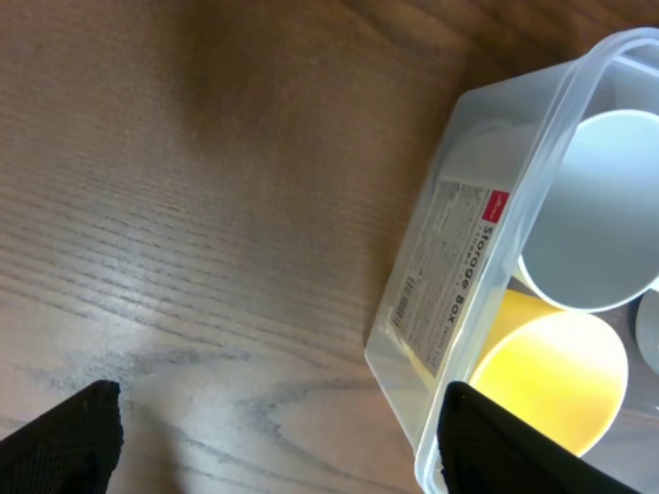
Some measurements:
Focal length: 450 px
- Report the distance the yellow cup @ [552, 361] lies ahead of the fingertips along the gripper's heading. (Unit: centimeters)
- 9.0 centimeters.
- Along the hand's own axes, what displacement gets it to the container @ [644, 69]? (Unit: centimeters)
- Right 13.2 centimeters, up 6.0 centimeters, forward 9.9 centimeters.
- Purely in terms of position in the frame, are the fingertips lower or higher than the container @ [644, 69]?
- Lower.
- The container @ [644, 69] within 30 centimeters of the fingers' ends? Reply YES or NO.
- YES.
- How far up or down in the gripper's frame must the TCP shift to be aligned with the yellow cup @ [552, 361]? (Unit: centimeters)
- Down 6.5 centimeters.
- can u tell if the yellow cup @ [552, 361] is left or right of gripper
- Right.
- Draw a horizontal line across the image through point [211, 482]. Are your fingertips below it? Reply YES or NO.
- NO.
